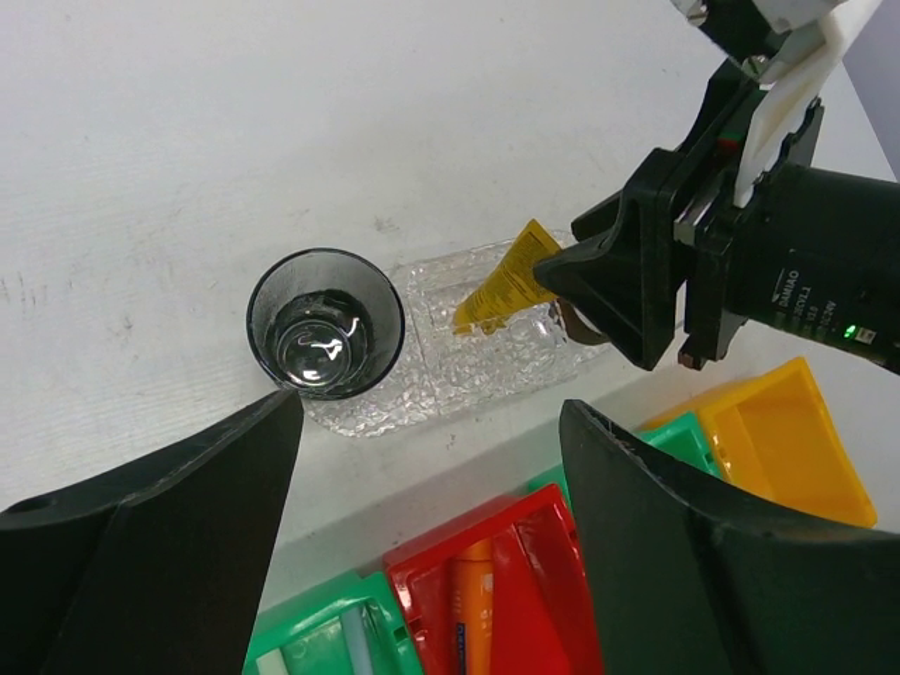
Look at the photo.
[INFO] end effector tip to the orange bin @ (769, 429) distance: 17 in.
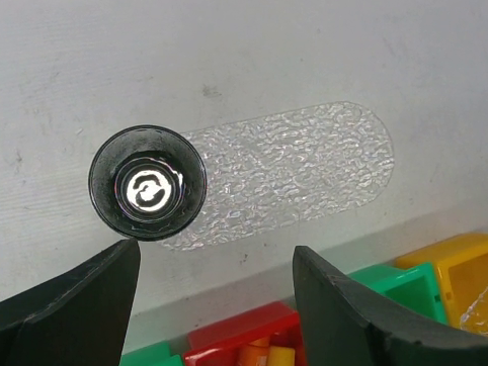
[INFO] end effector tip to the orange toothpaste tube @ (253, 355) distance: 10 in.
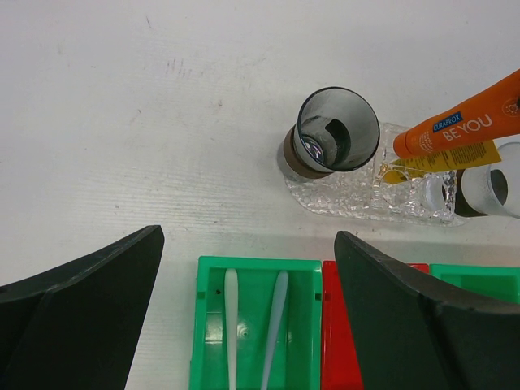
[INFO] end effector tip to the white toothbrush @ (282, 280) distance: 9 in.
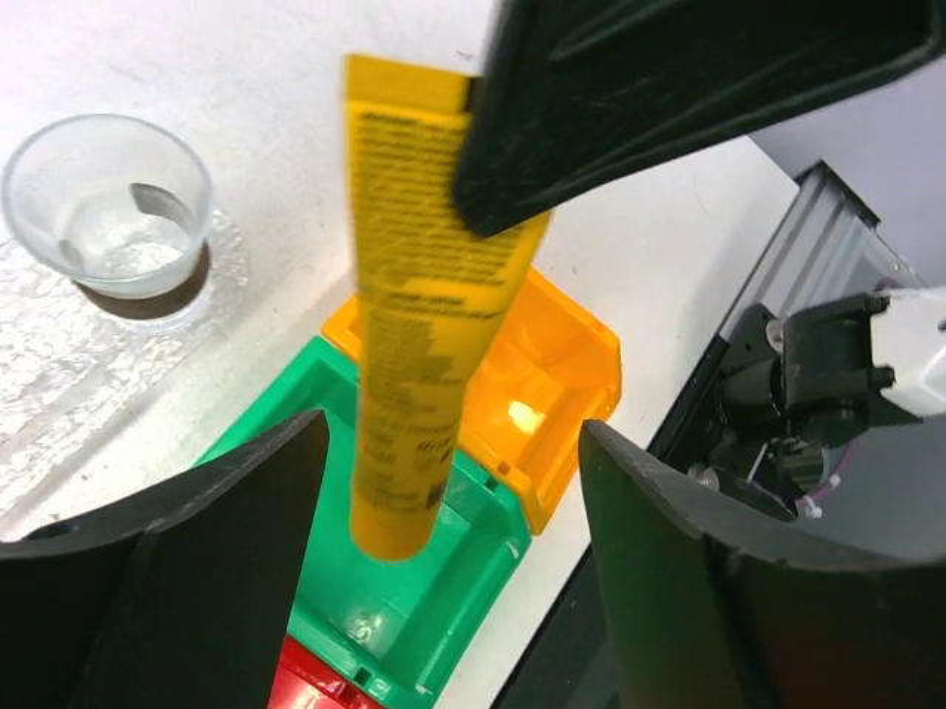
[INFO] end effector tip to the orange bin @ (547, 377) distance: 11 in.
